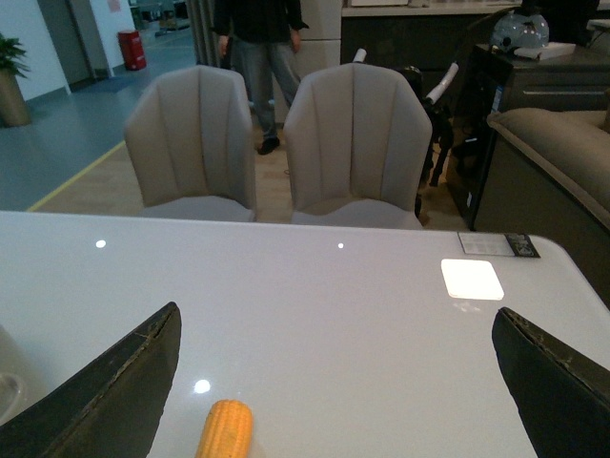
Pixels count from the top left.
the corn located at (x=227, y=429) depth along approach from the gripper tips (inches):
5.9
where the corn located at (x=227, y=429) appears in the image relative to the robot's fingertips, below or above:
below
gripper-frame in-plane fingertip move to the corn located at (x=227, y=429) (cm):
left: 8.5 / down: 28.4
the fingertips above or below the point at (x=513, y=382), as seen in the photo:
above
